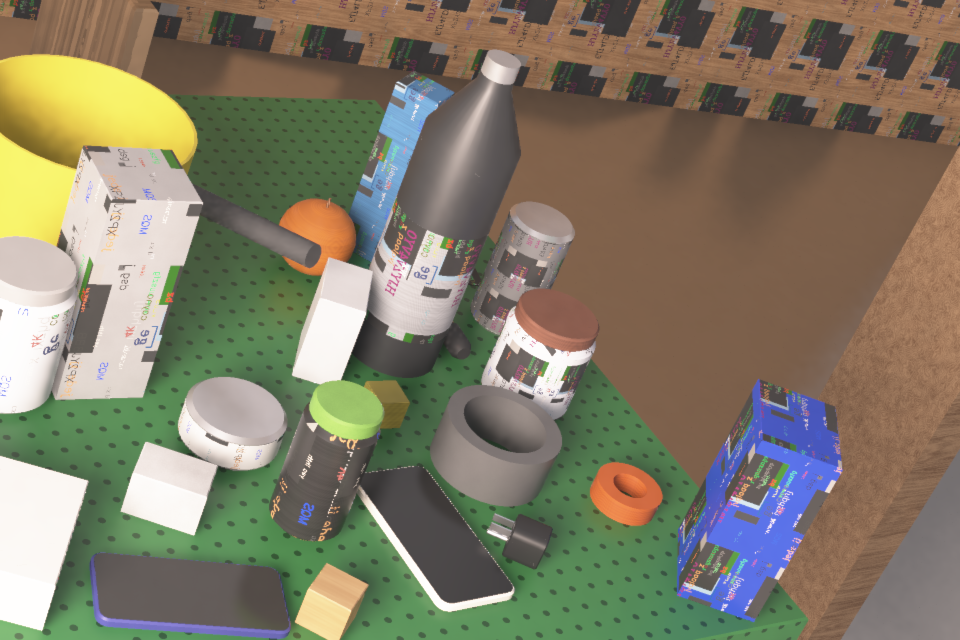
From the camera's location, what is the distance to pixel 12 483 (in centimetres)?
132.7

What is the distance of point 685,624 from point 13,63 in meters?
0.778

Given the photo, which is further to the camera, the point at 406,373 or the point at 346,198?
the point at 346,198

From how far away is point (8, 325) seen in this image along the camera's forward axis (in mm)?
1398

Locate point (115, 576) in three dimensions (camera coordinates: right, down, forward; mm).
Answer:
(-264, 186, 1339)

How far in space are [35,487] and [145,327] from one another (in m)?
0.195

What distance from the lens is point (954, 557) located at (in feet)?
11.128

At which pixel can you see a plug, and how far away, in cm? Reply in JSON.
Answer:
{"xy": [522, 539], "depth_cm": 150.5}

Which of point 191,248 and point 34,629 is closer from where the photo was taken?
point 34,629

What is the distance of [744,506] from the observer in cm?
150.4

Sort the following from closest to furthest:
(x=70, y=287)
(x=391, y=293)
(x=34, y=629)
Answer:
(x=34, y=629) → (x=70, y=287) → (x=391, y=293)

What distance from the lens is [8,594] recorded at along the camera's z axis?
126.5 cm

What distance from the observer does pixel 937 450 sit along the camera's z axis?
2684 millimetres

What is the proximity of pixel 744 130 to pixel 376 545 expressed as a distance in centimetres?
331.4

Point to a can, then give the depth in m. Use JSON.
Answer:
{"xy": [521, 261], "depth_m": 1.744}

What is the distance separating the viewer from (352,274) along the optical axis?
5.341 ft

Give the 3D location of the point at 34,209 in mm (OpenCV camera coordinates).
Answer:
(-380, -94, 1579)

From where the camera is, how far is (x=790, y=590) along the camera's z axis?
9.486 feet

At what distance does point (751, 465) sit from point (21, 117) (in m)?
0.752
